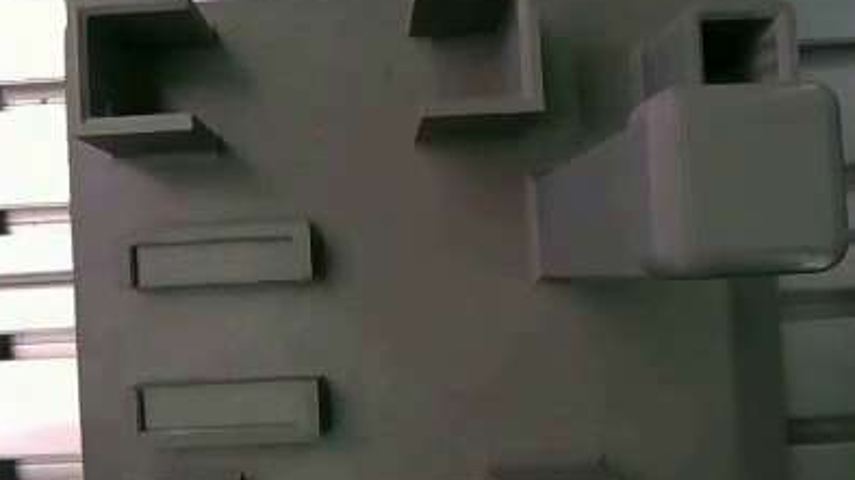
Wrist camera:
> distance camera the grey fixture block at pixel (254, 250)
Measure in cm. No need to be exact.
26
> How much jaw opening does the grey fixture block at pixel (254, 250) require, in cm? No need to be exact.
2
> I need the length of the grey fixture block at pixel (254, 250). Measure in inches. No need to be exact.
2
